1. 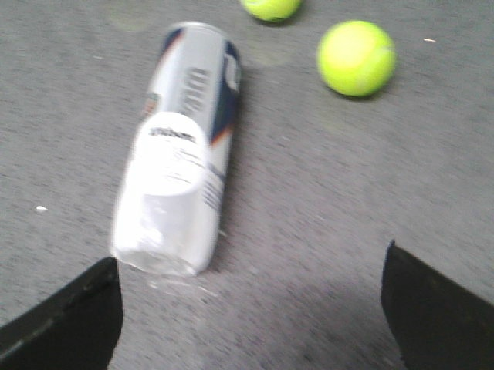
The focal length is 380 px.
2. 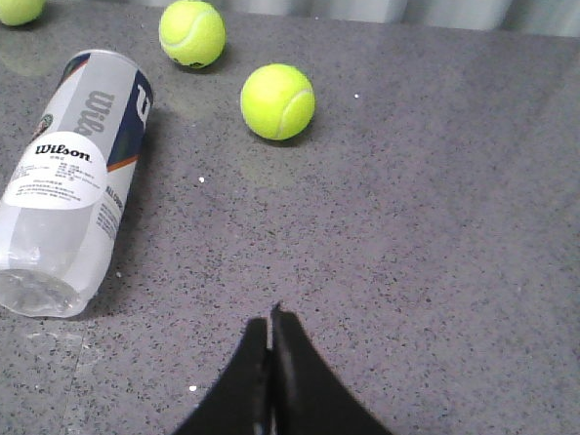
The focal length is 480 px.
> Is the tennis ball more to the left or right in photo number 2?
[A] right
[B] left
[B] left
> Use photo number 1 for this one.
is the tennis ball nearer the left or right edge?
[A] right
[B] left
[A] right
